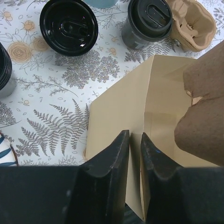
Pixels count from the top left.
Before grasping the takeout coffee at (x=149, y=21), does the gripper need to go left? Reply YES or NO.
NO.
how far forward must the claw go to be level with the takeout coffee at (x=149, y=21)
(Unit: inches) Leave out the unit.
9.7
